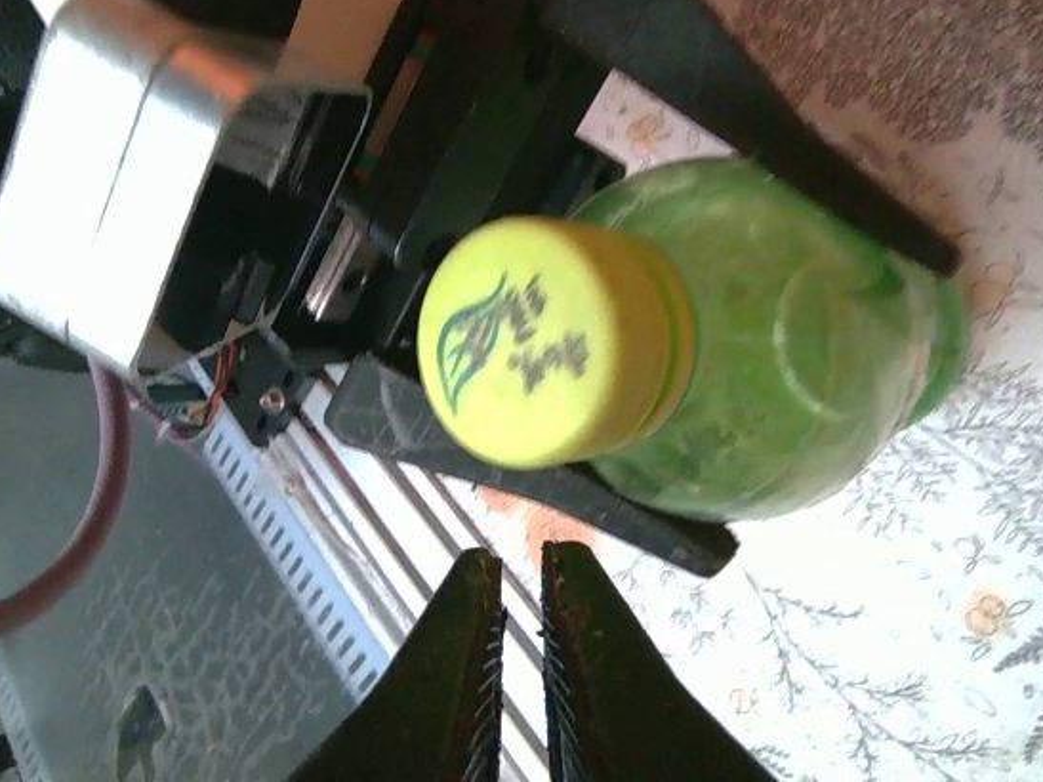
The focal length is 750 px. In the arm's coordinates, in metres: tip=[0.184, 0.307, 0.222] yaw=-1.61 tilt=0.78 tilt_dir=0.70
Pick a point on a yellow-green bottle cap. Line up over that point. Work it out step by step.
Yellow-green bottle cap: at (555, 323)
Where the gripper would land: (658, 526)
Error right in the picture ≈ 0.013 m (measured parallel to the ground, though from here the point appears left of the landing spot)
Error up in the picture ≈ 0.032 m
Picture right, in the arm's axes = (cos(yaw), sin(yaw)) = (cos(-1.61), sin(-1.61)) = (-0.039, -0.999)
Picture up, in the arm's axes = (-sin(yaw), cos(yaw)) = (0.999, -0.039)
Move = error right * picture right + error up * picture up = 0.013 * (-0.039, -0.999) + 0.032 * (0.999, -0.039) = (0.031, -0.014) m
New position = tip + move = (0.184, 0.307) + (0.031, -0.014) = (0.215, 0.293) m
Distance to move = sqrt(0.031^2 + (-0.014)^2) = 0.034 m
Lined up to begin with (within 0.02 m)? 0.034 >= 0.02, so no
